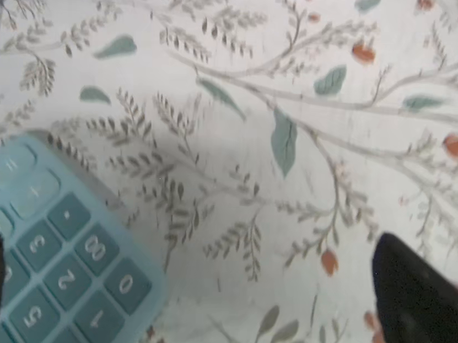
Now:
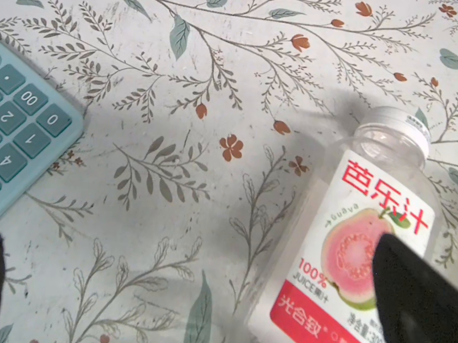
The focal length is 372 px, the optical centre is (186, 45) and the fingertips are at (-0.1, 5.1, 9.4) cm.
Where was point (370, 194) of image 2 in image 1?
out of view
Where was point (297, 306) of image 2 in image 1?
out of view
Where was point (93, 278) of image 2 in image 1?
out of view
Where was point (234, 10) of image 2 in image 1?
[353, 99]
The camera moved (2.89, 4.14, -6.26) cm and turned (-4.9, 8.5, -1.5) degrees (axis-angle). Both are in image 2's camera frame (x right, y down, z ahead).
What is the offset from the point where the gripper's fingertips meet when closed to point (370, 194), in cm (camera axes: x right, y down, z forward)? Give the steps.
In image 1: out of view, so can't triangulate
Estimated depth ≈ 19.4 cm
Right of the camera ≈ 9.6 cm
Down from the camera ≈ 7.3 cm
Offset = (right, down, depth) - fingertips = (9.6, 7.3, 19.4) - (-0.1, 5.1, 9.4) = (9.7, 2.2, 10.0) cm
If I closed now, would that point be between the fingertips? no
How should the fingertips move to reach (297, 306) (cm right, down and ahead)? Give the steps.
In image 1: out of view, so can't triangulate
Estimated depth ≈ 16.6 cm
Right of the camera ≈ 5.0 cm
Down from the camera ≈ 10.9 cm
Offset = (right, down, depth) - fingertips = (5.0, 10.9, 16.6) - (-0.1, 5.1, 9.4) = (5.1, 5.8, 7.2) cm
If I closed now, would that point be between the fingertips? no
